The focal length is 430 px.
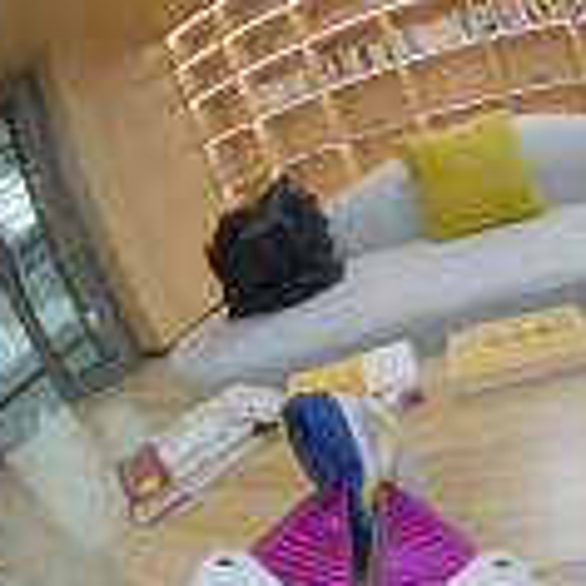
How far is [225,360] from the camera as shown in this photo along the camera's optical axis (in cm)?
111.2

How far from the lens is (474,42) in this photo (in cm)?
217.7

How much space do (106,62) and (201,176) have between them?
115.3 cm

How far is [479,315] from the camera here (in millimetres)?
892

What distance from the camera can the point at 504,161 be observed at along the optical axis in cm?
122.1

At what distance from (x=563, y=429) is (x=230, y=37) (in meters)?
3.113

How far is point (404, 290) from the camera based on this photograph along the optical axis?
3.474ft

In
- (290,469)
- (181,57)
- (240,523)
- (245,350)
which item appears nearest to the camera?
(240,523)

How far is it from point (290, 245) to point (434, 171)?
1.719ft

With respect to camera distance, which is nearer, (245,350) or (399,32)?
(245,350)

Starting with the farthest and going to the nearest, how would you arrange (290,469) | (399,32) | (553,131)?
(399,32)
(553,131)
(290,469)

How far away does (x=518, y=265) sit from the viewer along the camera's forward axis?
91.5cm

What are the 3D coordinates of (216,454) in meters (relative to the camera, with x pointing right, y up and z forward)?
(-0.112, -0.218, 0.565)

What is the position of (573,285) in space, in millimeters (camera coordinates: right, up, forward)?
(593, 23, 790)

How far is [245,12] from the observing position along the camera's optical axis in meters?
2.682

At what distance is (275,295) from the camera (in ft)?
4.138

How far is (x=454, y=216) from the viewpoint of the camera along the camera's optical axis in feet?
4.232

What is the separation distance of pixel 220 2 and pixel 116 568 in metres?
3.200

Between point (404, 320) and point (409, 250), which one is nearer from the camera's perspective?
point (404, 320)

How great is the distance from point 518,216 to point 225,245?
35.22 inches

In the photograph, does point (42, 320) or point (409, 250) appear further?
point (42, 320)

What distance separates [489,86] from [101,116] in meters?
2.488

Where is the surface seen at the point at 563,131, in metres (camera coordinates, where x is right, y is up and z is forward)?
(0.896, 0.575, 1.200)
